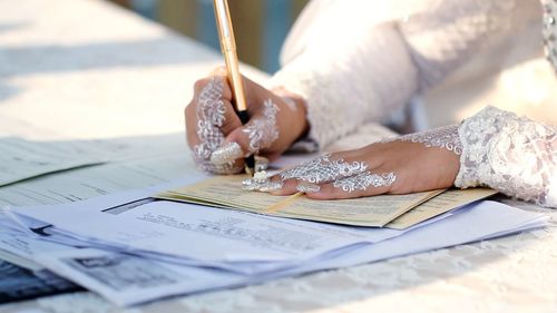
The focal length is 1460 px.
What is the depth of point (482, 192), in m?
1.131
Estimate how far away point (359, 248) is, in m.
1.023
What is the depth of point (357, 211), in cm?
107.7
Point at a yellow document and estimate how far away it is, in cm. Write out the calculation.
Pixel: (299, 203)
Opposite edges: (156, 196), (441, 192)
Apparent span = √((441 − 156)² + (196 − 192)²) = 285 px
True span ≈ 21.5 cm
Depth = focal length × true span / apparent span = 1460 × 21.5 / 285 = 110.1 cm
